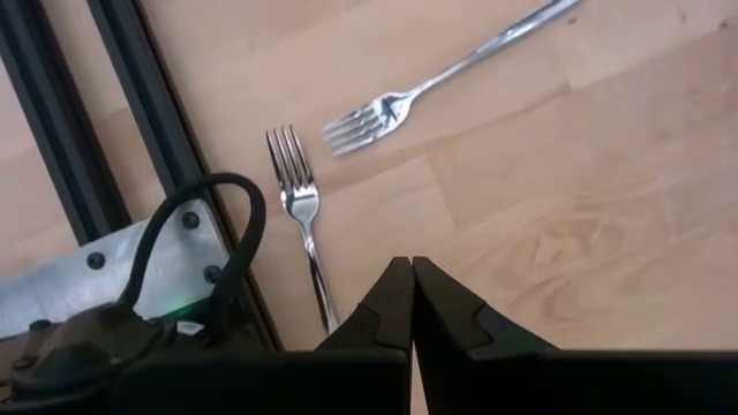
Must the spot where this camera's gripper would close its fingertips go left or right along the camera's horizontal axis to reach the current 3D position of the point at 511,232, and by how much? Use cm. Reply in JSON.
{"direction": "right", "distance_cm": 6.9}

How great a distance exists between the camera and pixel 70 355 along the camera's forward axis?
86mm

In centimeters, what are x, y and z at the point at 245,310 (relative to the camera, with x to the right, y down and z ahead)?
(-6.2, 4.9, 18.2)

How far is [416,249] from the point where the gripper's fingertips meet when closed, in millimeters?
106

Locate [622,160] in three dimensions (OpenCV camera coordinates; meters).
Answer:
(0.142, -0.029, 0.211)

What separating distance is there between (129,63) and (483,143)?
0.200m

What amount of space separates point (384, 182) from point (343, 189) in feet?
0.079

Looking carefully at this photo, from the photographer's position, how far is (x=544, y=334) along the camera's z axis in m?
0.212

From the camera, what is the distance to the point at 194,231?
19.2 cm

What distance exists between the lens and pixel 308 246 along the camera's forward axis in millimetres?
213

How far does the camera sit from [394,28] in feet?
0.702

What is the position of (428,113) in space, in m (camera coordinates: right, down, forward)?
(0.032, -0.056, 0.214)

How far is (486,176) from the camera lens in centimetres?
21.3

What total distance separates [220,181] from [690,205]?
0.847 ft

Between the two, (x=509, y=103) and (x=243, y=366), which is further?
(x=509, y=103)

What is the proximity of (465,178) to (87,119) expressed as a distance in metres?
0.223

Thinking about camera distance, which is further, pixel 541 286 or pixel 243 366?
pixel 541 286

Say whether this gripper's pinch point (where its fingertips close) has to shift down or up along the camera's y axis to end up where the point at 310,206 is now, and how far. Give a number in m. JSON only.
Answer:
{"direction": "up", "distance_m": 0.022}

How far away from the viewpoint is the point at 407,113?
0.701 ft

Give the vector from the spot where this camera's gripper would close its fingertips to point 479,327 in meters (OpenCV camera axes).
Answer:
(0.008, 0.001, -0.046)

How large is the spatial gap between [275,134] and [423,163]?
0.087 metres

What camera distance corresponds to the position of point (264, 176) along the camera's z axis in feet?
0.709

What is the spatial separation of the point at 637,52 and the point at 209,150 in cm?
25.2

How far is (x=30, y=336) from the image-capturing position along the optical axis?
0.349 feet

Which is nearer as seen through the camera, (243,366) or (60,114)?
(243,366)
